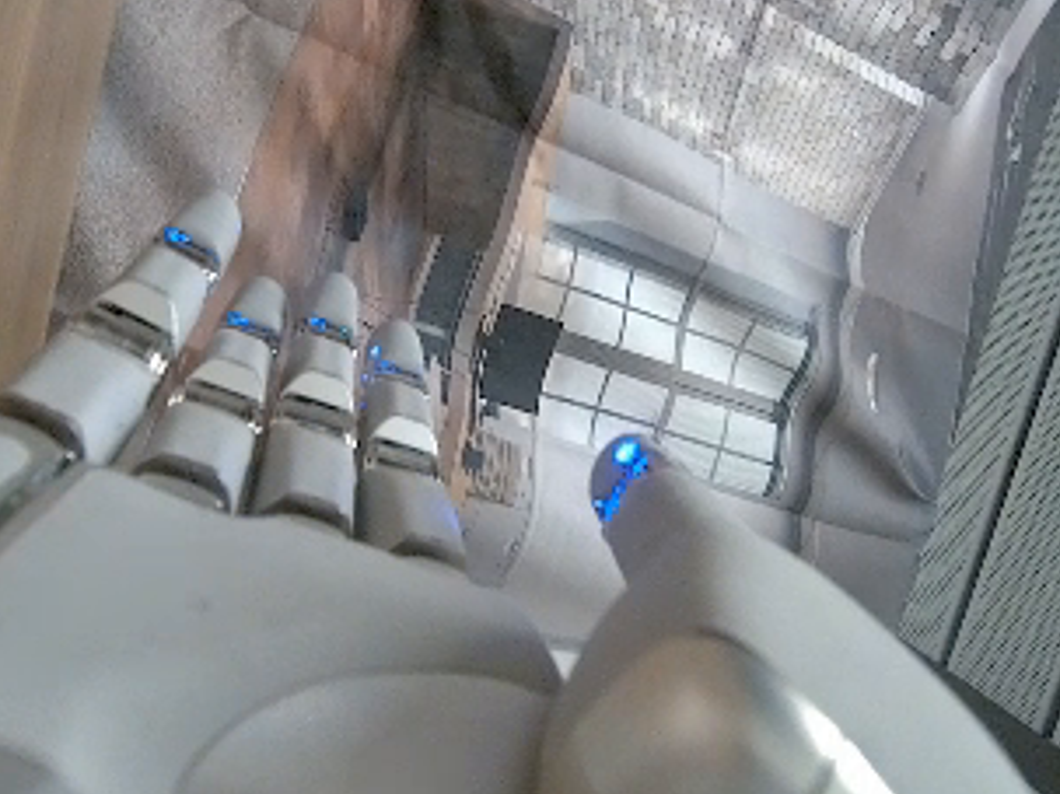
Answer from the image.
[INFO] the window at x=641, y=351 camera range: 66 centimetres
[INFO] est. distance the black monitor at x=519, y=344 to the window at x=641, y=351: 11 centimetres
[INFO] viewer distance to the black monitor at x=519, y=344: 63 centimetres
